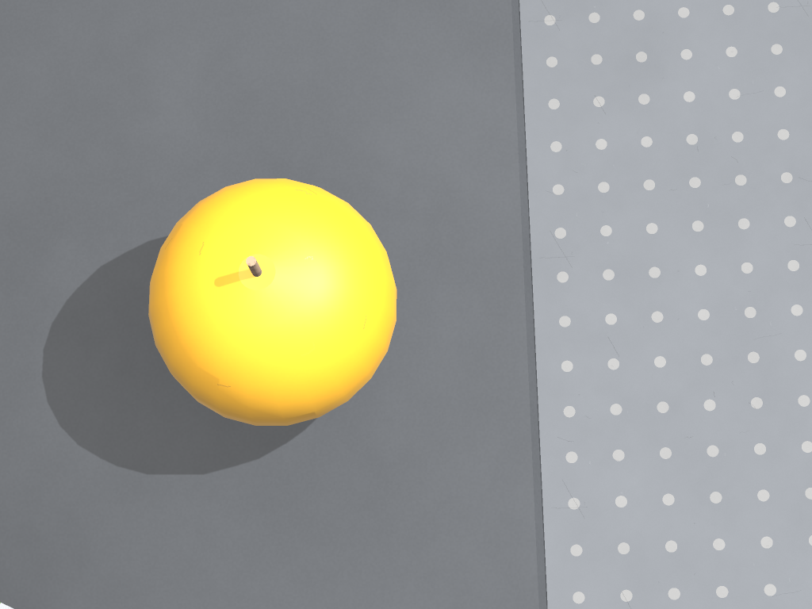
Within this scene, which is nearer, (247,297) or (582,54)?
(247,297)

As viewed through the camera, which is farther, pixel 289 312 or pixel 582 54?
pixel 582 54

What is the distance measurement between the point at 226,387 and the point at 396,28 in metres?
0.128

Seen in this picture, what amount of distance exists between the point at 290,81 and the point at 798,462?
0.861 metres

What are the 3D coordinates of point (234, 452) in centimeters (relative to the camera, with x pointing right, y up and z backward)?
(-4.7, -4.0, -60.5)

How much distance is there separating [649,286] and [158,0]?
0.859m

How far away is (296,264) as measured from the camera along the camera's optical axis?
21.90 inches

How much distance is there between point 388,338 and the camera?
1.900ft

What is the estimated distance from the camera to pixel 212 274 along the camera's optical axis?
55.8cm

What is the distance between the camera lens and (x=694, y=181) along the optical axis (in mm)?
1480

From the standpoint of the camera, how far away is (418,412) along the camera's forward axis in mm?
604

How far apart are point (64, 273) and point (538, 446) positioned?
0.140 m

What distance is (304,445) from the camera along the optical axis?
604 mm

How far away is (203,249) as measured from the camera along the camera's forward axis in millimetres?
561

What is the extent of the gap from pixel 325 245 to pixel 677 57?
38.41 inches

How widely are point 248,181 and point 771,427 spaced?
90.6 centimetres

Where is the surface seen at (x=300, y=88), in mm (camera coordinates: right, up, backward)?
(-30, 61, -630)

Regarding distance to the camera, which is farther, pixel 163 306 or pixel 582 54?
pixel 582 54

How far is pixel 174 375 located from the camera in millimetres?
576

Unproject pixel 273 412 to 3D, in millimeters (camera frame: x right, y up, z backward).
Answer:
(-34, -28, -569)

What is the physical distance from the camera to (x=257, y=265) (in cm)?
54.8
